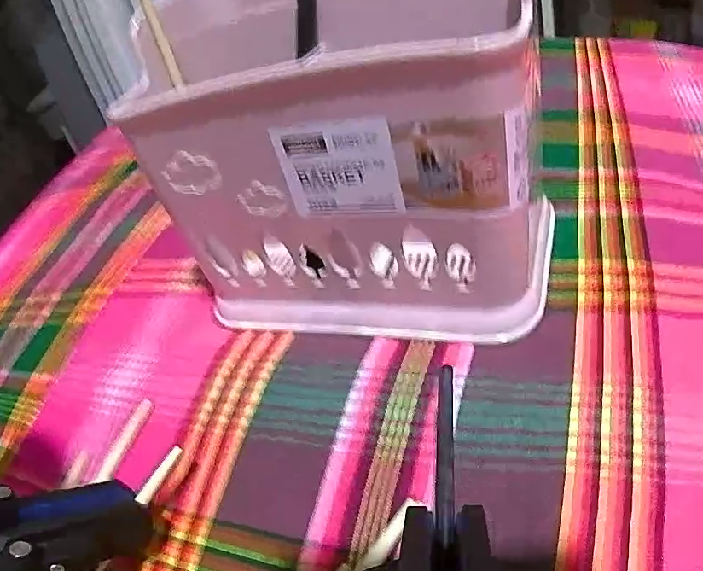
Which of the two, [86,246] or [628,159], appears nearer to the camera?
[628,159]

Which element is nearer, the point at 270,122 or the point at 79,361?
the point at 270,122

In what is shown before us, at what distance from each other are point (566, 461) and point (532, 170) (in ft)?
0.326

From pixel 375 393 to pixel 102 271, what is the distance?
0.222 meters

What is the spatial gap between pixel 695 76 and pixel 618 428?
344 millimetres

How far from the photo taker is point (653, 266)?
0.191m

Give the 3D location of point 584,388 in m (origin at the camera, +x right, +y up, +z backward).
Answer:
(0.077, -0.033, -0.159)

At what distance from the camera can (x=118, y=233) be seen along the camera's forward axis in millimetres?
347

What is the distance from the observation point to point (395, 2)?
0.159m

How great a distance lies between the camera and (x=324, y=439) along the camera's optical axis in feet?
0.572

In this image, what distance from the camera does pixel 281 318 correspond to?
8.69 inches

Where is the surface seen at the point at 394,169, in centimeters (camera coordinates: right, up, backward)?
(1.2, 3.5, -15.4)

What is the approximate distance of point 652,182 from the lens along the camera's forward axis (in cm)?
23.4

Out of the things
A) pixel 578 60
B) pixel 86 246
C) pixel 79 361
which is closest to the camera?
pixel 79 361

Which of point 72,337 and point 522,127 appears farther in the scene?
point 72,337

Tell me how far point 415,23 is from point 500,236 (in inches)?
3.10

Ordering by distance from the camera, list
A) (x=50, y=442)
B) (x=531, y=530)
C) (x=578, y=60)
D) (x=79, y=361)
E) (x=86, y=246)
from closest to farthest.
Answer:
(x=531, y=530), (x=50, y=442), (x=79, y=361), (x=86, y=246), (x=578, y=60)

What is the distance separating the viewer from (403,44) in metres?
0.168

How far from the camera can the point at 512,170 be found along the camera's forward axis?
146 mm

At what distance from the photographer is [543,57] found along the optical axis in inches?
15.72

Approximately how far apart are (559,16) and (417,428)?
113.0 cm

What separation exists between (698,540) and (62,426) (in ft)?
0.866

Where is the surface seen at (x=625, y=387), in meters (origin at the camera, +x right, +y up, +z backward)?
(0.090, -0.032, -0.154)
